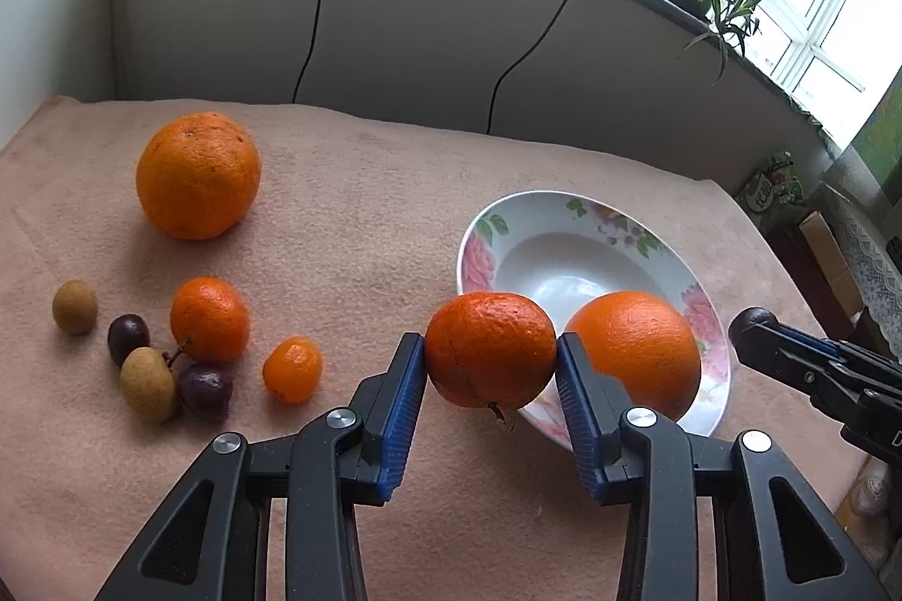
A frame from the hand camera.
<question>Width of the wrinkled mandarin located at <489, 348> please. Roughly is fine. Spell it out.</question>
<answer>thirty-seven millimetres</answer>
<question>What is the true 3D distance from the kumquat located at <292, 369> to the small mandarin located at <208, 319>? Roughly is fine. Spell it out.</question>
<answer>thirty-nine millimetres</answer>
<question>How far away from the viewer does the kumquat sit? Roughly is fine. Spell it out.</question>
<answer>one hundred thirty-one millimetres</answer>
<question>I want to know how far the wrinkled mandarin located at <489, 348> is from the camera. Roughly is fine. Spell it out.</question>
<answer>one hundred two millimetres</answer>
